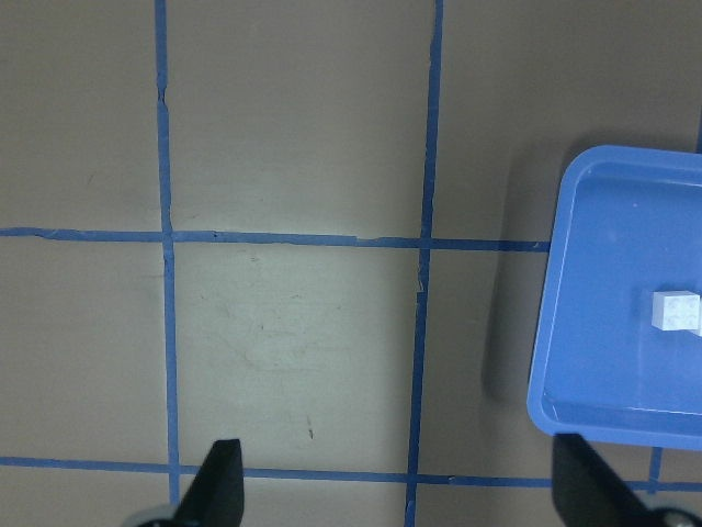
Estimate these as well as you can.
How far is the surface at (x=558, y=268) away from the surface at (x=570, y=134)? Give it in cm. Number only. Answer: 12.0
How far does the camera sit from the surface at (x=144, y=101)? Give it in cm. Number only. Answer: 45.5
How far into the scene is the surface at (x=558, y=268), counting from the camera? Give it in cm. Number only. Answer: 44.2
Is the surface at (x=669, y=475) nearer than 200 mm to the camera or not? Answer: no
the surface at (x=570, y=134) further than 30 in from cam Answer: no
